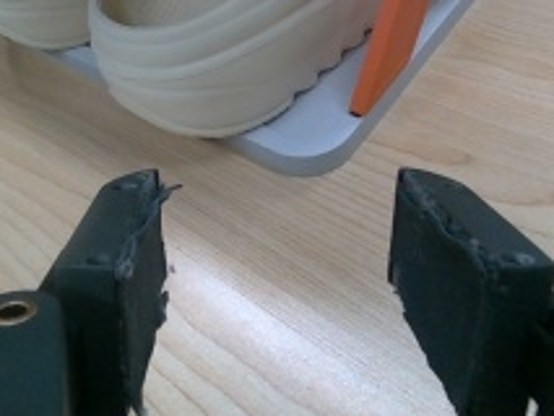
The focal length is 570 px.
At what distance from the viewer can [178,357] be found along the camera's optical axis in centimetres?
19.5

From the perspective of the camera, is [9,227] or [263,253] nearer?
[263,253]

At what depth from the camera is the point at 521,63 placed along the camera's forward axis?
24.7cm

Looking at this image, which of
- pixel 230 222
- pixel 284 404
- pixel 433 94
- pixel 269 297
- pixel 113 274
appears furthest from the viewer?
pixel 433 94

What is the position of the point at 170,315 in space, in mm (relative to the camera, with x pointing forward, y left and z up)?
(204, 39, -39)

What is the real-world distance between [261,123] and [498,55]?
110 mm

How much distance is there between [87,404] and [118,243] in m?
0.022

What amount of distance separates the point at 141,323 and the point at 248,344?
11.9 cm

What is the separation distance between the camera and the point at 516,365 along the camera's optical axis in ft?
0.254

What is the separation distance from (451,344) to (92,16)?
184 mm

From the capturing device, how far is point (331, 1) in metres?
0.218

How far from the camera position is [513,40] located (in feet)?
0.838

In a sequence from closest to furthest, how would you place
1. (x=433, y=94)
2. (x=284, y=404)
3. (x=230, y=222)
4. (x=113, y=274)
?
(x=113, y=274) < (x=284, y=404) < (x=230, y=222) < (x=433, y=94)

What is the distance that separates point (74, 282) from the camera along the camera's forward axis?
2.77 inches

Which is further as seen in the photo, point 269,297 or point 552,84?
point 552,84

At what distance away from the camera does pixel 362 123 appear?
0.227 m

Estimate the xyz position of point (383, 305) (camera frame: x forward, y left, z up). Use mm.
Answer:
(195, -35, -33)

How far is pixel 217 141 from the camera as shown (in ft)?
0.813

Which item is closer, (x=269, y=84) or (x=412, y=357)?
(x=412, y=357)

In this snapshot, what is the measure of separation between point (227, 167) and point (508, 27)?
0.143 meters

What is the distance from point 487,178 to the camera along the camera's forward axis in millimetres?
217

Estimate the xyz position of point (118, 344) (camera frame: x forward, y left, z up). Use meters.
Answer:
(0.073, 0.021, -0.018)

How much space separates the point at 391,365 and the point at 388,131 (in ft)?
0.321
